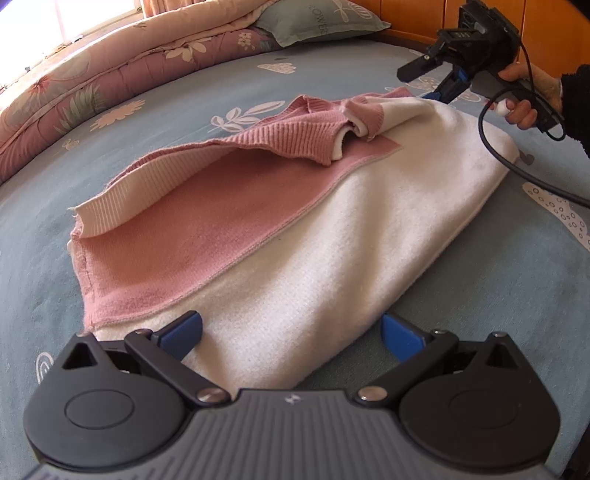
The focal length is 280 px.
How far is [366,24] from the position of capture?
26.53 inches

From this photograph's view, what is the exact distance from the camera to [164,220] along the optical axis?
0.207 metres

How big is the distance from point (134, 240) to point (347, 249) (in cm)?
16.7

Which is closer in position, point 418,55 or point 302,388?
point 302,388

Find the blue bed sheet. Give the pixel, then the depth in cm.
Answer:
[184, 96], 48.2 cm

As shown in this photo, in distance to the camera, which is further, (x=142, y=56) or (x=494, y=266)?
(x=142, y=56)

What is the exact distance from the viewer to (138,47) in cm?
52.4

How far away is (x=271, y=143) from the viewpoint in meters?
0.215

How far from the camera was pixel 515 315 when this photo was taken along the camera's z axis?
144 millimetres

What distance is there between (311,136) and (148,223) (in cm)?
15.9

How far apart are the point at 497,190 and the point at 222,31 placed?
2.808 feet

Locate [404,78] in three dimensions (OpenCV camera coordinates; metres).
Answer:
(0.113, -0.173, 0.221)

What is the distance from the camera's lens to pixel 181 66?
61.1 cm

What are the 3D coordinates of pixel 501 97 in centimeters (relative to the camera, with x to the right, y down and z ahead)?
(24.8, -18.1, 21.6)

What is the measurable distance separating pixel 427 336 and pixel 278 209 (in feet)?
0.459

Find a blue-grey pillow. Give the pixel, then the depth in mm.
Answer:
(316,22), 613 mm

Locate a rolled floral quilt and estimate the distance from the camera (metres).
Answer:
(92, 85), 0.502 metres

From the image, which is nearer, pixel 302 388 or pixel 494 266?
pixel 302 388

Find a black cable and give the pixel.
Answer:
(511, 165)

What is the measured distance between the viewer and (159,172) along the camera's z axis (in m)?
0.199

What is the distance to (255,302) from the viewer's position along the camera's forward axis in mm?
160
